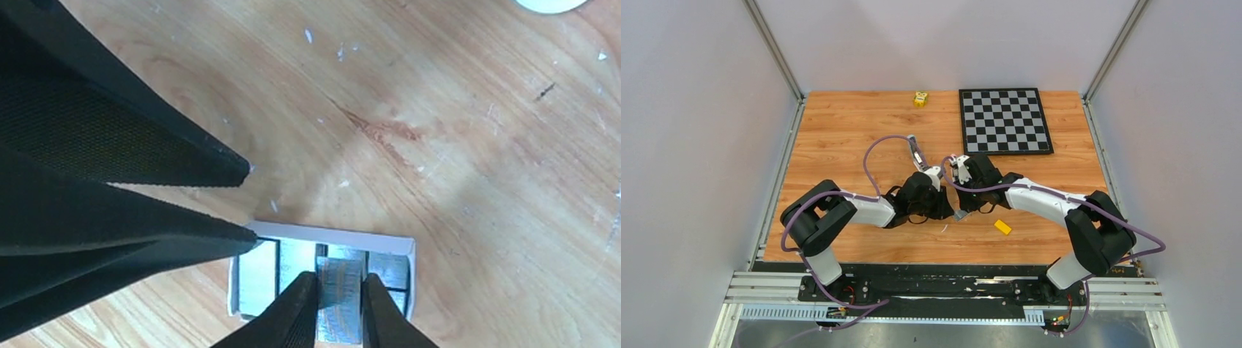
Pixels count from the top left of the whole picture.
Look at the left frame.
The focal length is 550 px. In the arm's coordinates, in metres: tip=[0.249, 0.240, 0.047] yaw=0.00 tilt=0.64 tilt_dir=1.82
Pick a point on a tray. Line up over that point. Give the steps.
Tray: pixel (335, 232)
Where the gripper would land: (345, 273)
Offset right in the image ≈ -0.007 m
Offset up in the image ≈ 0.006 m
Image right, in the arm's axes = (cos(yaw), sin(yaw)) = (cos(0.00), sin(0.00)) = (1.000, 0.000)
Image up, in the arm's axes = (-sin(yaw), cos(yaw)) = (0.000, 1.000)
Move = offset right × image right + offset up × image up = -0.007 × (1.000, 0.000) + 0.006 × (0.000, 1.000) = (-0.007, 0.006) m
Goal = tip + move = (0.249, 0.240) + (-0.007, 0.006) = (0.242, 0.246) m
Distance to move = √((-0.007)² + 0.006²) = 0.009 m
Already lined up (within 0.02 m)? 0.009 < 0.02, so yes
